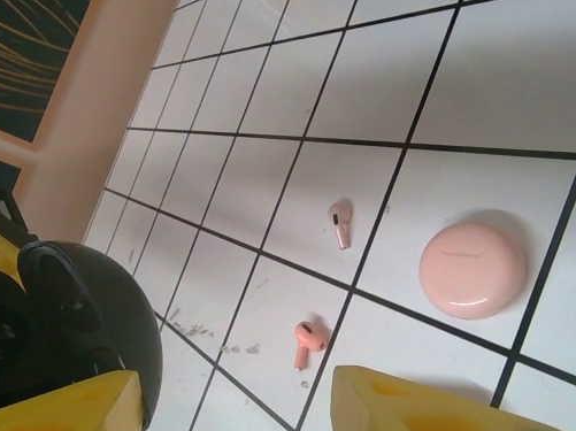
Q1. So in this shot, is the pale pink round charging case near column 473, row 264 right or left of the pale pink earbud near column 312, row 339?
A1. Right.

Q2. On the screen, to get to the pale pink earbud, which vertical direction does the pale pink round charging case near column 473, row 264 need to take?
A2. Down.

